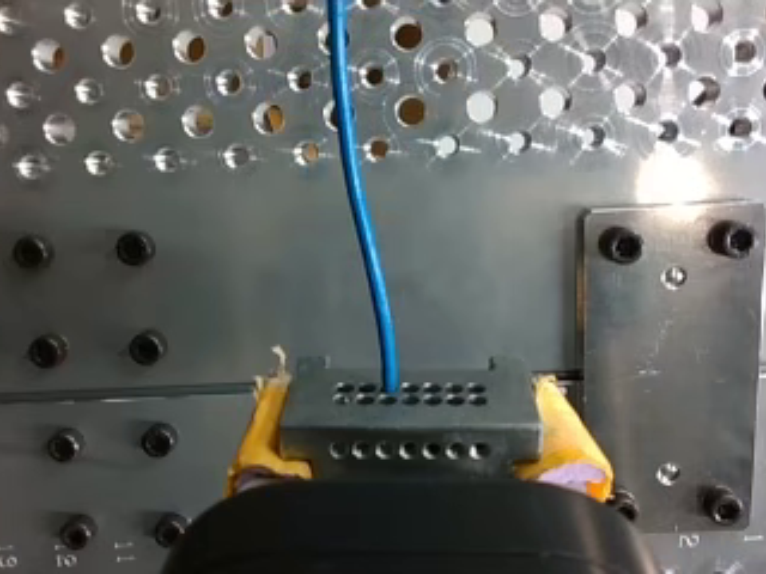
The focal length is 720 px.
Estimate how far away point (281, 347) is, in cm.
21.9
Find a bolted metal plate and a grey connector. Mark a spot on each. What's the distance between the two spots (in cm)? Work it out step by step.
Bolted metal plate: pixel (669, 359), depth ≈ 21.1 cm
Grey connector: pixel (408, 402), depth ≈ 11.7 cm
Difference across the image ≈ 7.8 cm
Depth difference = 21.1 - 11.7 = 9.4 cm
Total distance = √(difference across the image² + depth difference²) = √(7.8² + 9.4²) = 12.2 cm
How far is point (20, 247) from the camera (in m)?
0.209
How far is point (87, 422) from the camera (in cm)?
22.6
